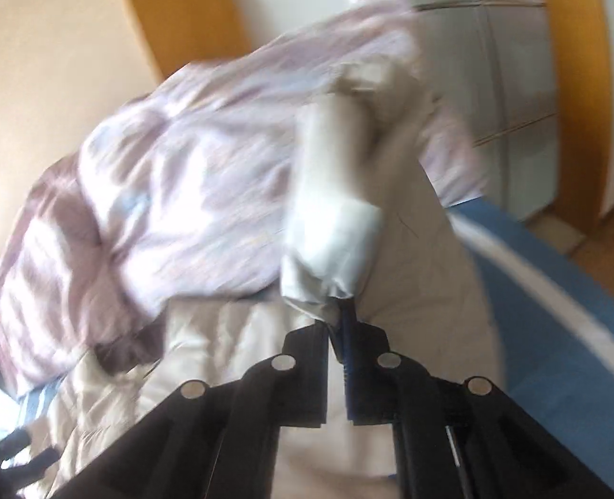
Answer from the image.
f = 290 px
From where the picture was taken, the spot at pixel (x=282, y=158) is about 31.5 centimetres away.
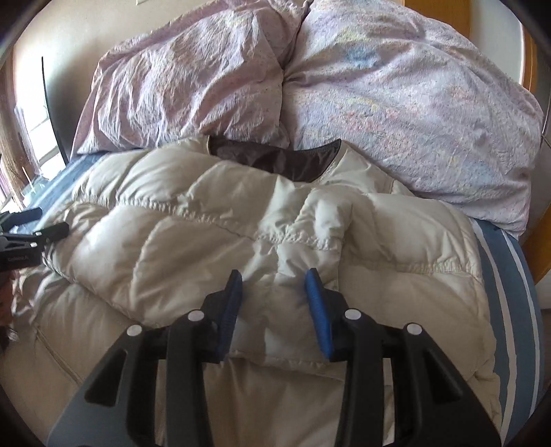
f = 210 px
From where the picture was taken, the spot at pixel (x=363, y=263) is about 15.6 centimetres away.
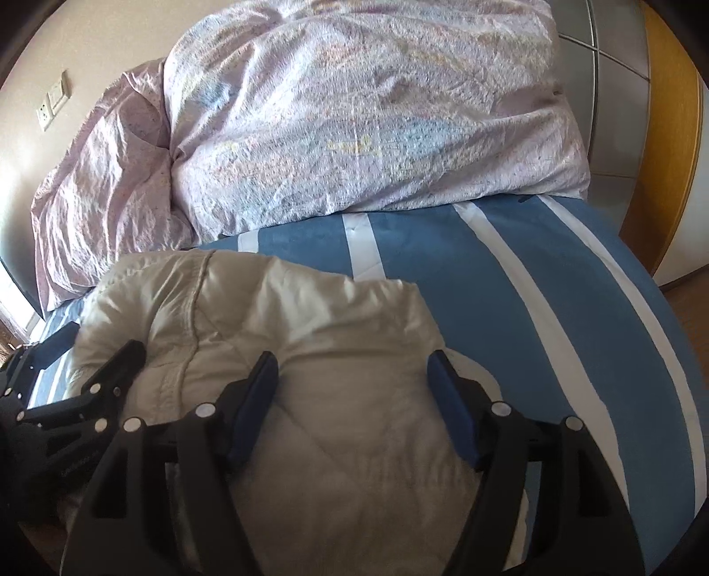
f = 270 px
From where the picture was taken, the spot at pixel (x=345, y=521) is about 6.7 centimetres away.
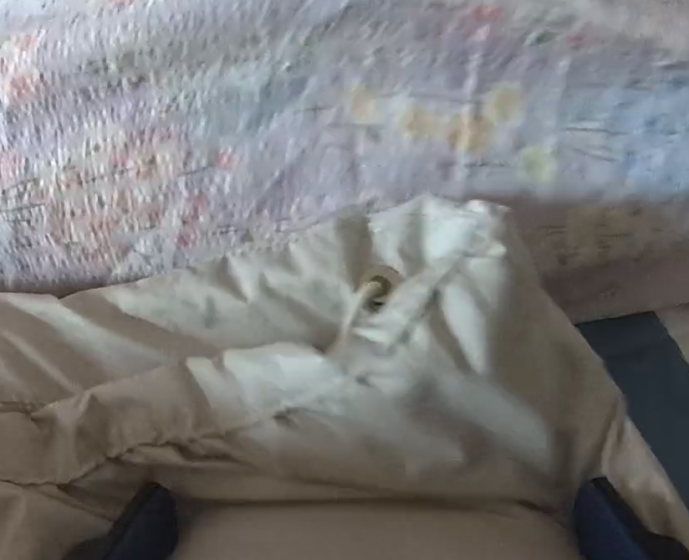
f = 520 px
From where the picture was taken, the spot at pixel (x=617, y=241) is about 12.5 centimetres away.
